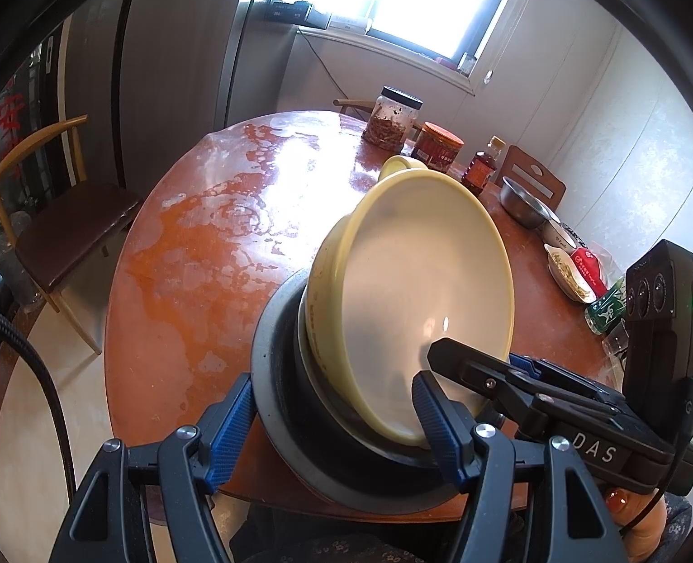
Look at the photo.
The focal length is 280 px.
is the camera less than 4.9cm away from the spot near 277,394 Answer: no
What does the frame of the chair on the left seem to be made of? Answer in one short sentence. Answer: The chair's frame seems to be made of wood.
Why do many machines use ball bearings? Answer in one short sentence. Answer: Ball bearings reduce friction so that parts can turn smoothly.
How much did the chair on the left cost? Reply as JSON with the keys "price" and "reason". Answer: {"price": null, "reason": "The photo doesn't show what the chair cost."}
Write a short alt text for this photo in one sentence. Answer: Black gripper jaws near a tilted, pale yellow bowl on a shiny reddish-brown table, with jars and dishes behind it.
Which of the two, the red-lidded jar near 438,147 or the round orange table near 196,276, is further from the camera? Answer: the red-lidded jar
